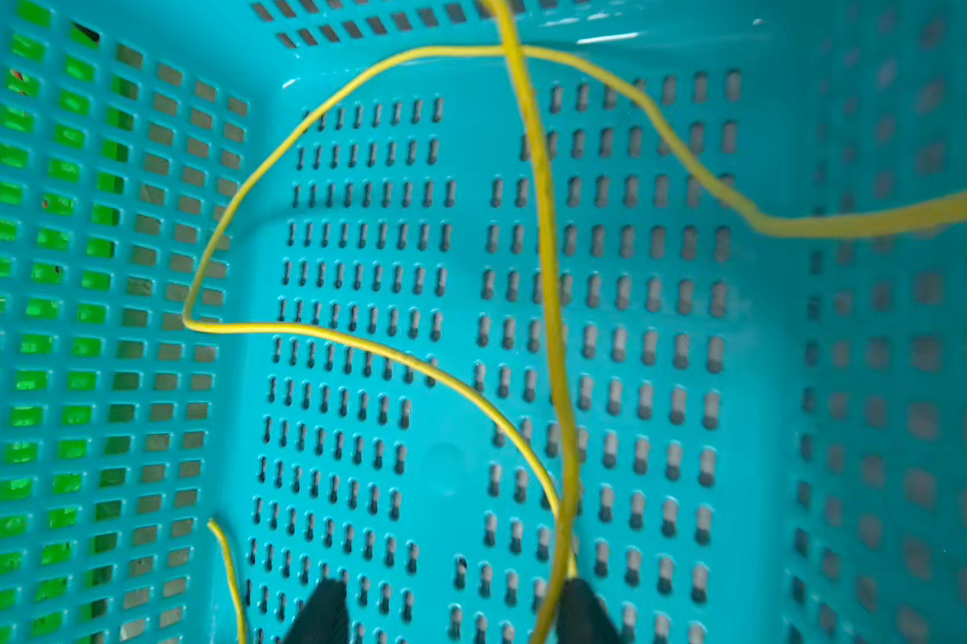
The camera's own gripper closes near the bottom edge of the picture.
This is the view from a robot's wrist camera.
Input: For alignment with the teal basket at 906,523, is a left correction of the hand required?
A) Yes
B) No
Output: B
